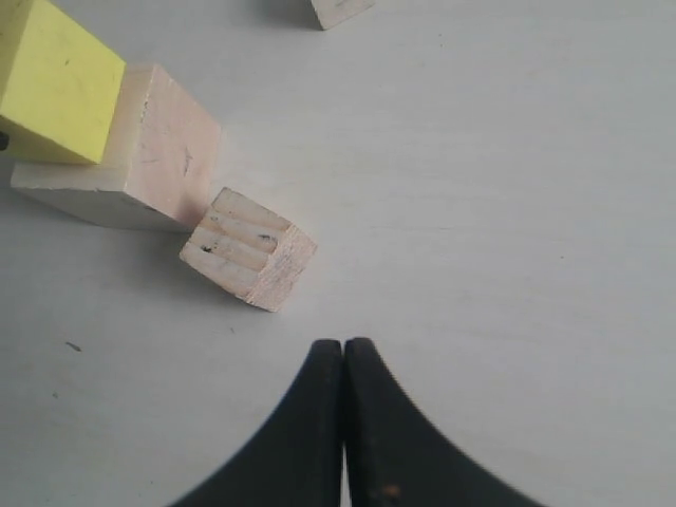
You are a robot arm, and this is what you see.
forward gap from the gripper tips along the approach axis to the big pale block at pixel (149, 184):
191 mm
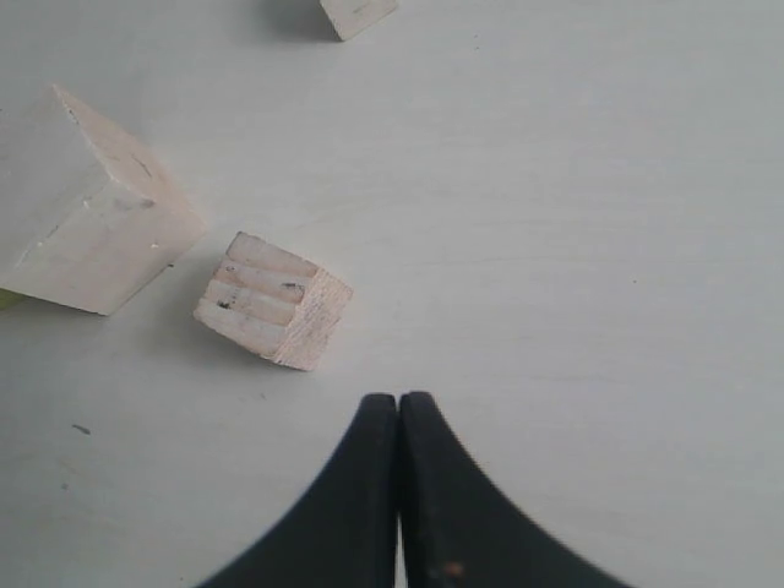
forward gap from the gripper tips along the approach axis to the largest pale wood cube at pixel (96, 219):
186 mm
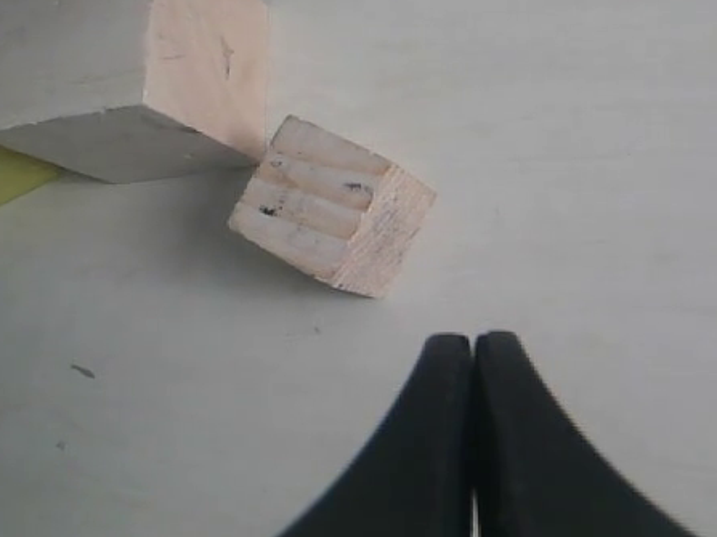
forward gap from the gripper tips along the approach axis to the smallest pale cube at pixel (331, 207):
163 mm
